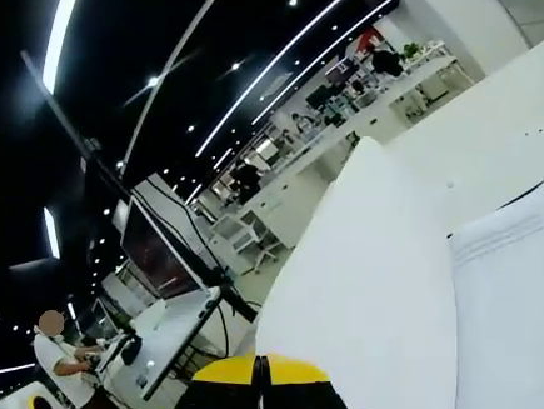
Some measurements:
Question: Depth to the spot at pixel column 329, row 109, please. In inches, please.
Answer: That's 218.1in.

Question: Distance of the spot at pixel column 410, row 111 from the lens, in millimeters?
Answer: That's 3954mm.

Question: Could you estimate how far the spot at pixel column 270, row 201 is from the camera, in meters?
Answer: About 2.867m from the camera.

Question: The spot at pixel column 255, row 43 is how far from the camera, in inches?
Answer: Approximately 156.3in.

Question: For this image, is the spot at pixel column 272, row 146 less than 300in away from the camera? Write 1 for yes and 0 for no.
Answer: 1

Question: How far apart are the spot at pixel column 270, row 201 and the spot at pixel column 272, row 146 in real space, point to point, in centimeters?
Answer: I get 334.7cm.

